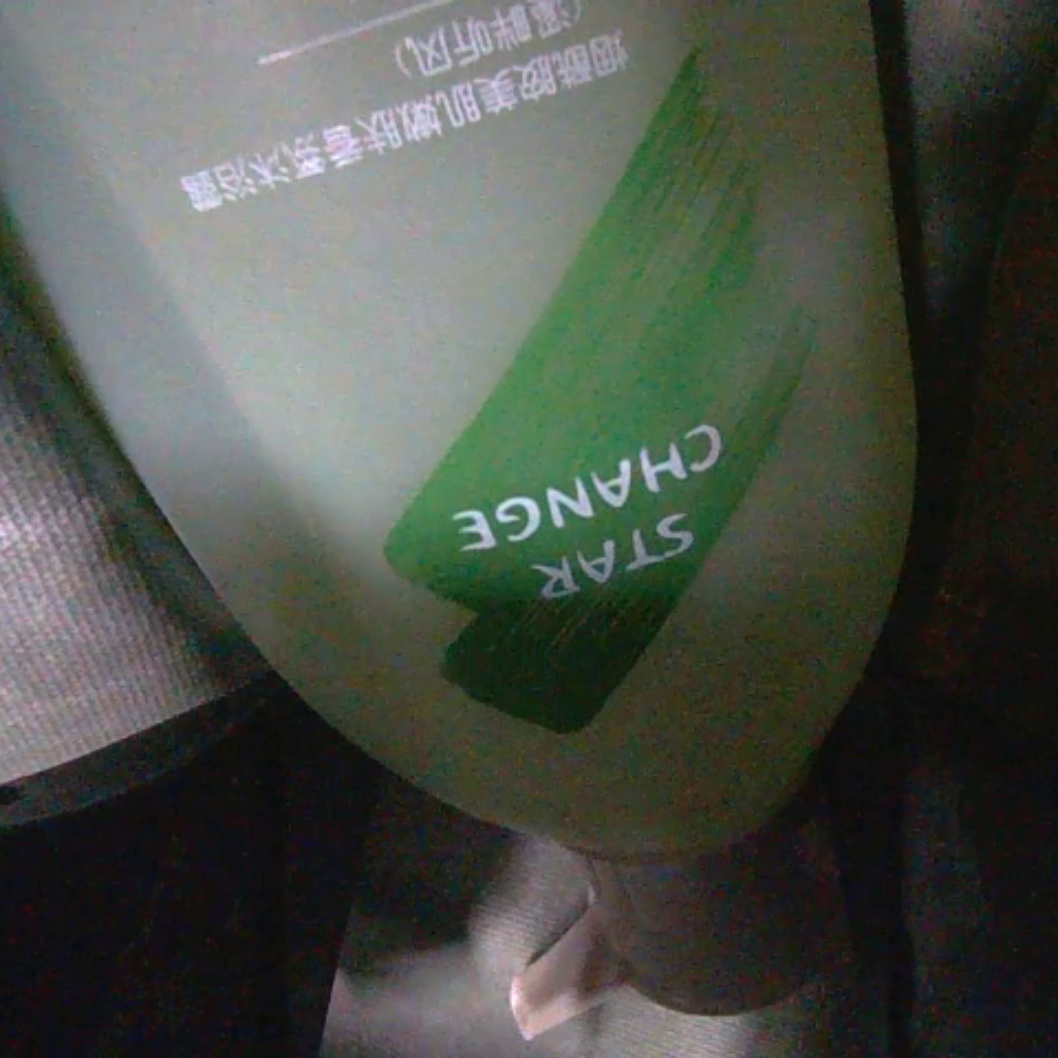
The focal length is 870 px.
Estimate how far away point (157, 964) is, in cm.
7.5
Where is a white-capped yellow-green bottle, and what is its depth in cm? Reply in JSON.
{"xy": [481, 320], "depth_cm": 7.5}
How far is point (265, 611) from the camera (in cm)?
9.1
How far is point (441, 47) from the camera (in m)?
0.063
